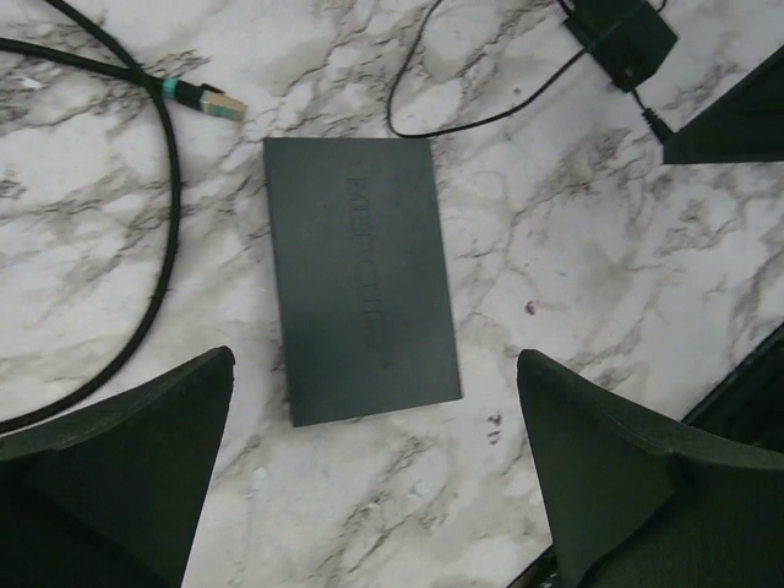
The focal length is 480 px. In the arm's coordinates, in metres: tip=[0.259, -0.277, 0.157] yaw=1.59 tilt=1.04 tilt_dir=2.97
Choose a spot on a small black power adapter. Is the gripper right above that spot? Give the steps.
Small black power adapter: pixel (632, 52)
Where the gripper would land: (315, 363)
Offset right in the picture ≈ 0.219 m
Offset up in the picture ≈ 0.223 m
Picture right, in the arm's axes = (cos(yaw), sin(yaw)) = (cos(1.59), sin(1.59)) = (-0.019, 1.000)
Picture up, in the arm's axes = (-sin(yaw), cos(yaw)) = (-1.000, -0.019)
Move = offset right × picture right + offset up × picture up = 0.219 × (-0.019, 1.000) + 0.223 × (-1.000, -0.019) = (-0.227, 0.215) m
New position = tip + move = (0.259, -0.277) + (-0.227, 0.215) = (0.032, -0.062) m
Length of the move = √((-0.227)² + 0.215²) = 0.313 m
Lined up (within 0.02 m)? 0.313 ≥ 0.02, so no
